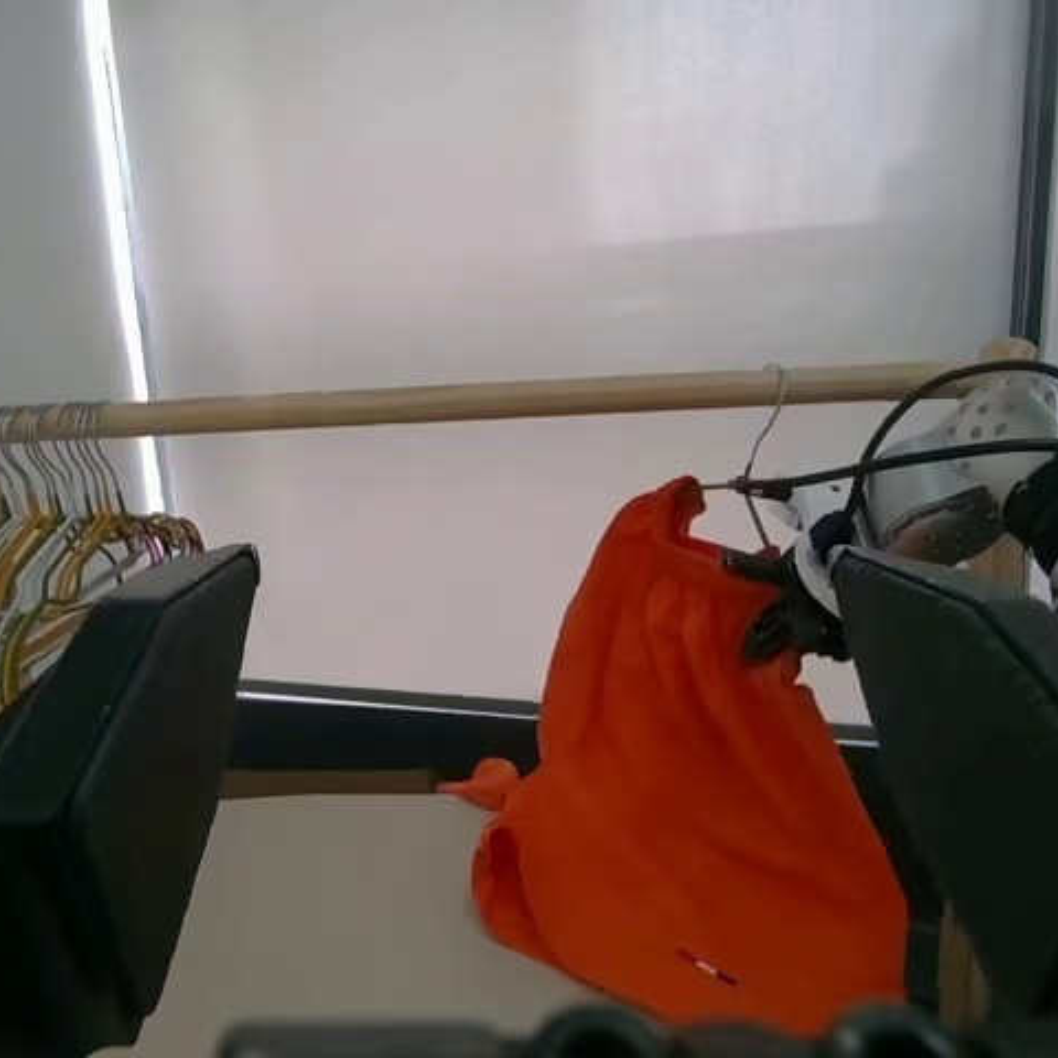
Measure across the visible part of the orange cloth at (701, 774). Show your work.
True size ≈ 25.4 cm
Edge pixels: (474, 872), (825, 722)
Size in pixels = √((825 − 474)² + (872 − 722)²) = 382 px
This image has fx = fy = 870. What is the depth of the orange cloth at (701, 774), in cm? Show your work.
Depth = focal length × true size / size in pixels = 870 × 25.4 / 382 = 57.8 cm
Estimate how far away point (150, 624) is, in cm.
7.6
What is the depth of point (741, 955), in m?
0.54
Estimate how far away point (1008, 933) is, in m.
0.07
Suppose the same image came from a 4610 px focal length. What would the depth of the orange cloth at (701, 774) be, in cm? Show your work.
Depth = focal length × true size / size in pixels = 4610 × 25.4 / 382 = 306.5 cm
